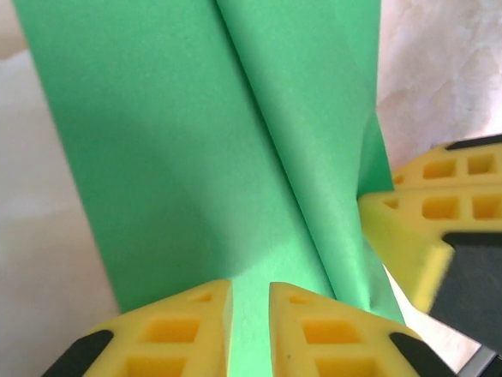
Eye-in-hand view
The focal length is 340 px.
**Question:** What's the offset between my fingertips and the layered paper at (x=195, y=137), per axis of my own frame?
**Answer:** About 14 millimeters to the left, 44 millimeters up and 8 millimeters forward.

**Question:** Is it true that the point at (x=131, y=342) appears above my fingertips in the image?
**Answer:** No.

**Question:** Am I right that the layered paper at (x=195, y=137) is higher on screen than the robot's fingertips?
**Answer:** Yes.

